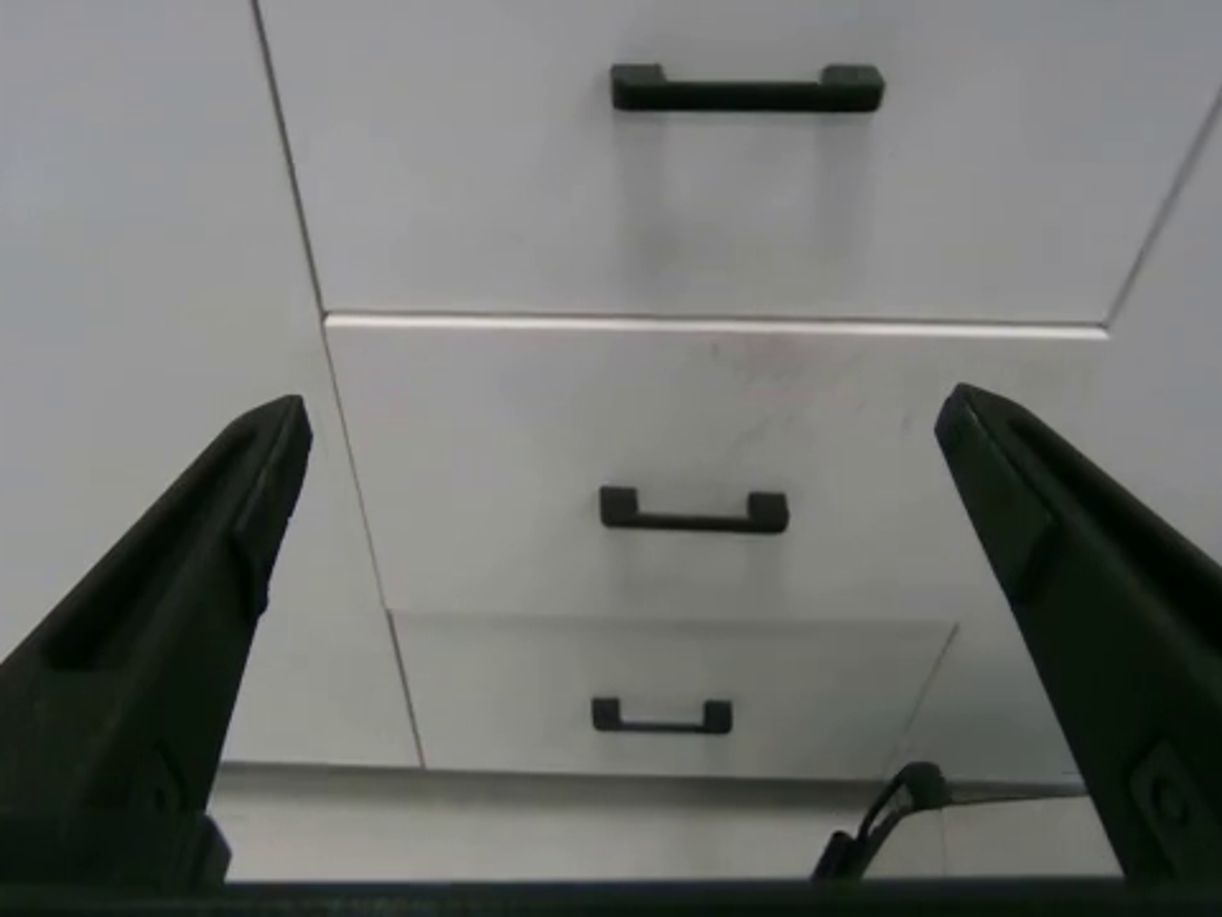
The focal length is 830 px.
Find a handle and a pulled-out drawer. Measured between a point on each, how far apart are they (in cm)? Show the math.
Handle: pixel (846, 92), depth: about 31.1 cm
Pulled-out drawer: pixel (548, 696), depth: about 58.7 cm
Gap across the image: about 32.4 cm
Depth gap = 58.7 - 31.1 = 27.6 cm
Total distance = sqrt(gap across the image^2 + depth gap^2) = sqrt(32.4^2 + 27.6^2) = 42.6 cm
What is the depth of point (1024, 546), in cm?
10.4
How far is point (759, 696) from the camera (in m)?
0.58
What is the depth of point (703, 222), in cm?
36.0
